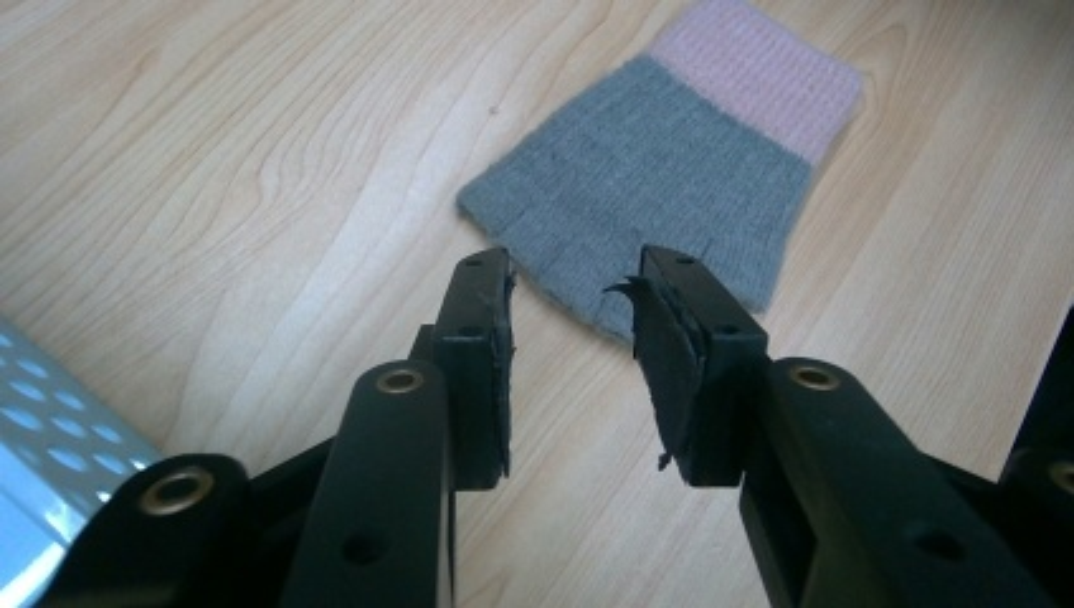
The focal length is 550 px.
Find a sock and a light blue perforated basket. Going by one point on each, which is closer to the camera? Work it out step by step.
Sock: pixel (669, 163), depth ≈ 21.7 cm
Light blue perforated basket: pixel (72, 452), depth ≈ 12.6 cm
Depths: 12.6 < 21.7
Closer to the camera: light blue perforated basket
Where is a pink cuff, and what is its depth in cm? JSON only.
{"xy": [783, 87], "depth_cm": 23.5}
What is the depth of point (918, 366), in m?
0.205
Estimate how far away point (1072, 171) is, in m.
0.241
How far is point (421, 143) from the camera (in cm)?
21.5
